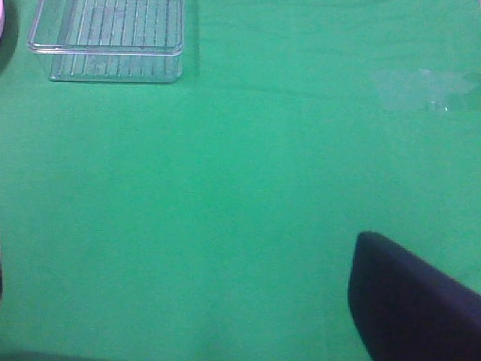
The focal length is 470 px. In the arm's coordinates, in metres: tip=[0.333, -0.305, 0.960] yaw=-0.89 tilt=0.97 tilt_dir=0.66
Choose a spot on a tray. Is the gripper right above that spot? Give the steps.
Tray: at (114, 25)
Spot straight below the gripper: below the picture
Error right in the picture ≈ -0.051 m
Error up in the picture ≈ 0.320 m
Picture right, in the arm's axes = (cos(yaw), sin(yaw)) = (cos(-0.89), sin(-0.89)) = (0.629, -0.777)
Picture up, in the arm's axes = (-sin(yaw), cos(yaw)) = (0.777, 0.629)
Move = error right · picture right + error up · picture up = -0.051 · (0.629, -0.777) + 0.320 · (0.777, 0.629) = (0.217, 0.241) m
Goal = tip + move = (0.333, -0.305) + (0.217, 0.241) = (0.550, -0.064) m
Distance to move = √(0.217² + 0.241²) = 0.324 m
Lined up (within 0.02 m)? 0.324 ≥ 0.02, so no
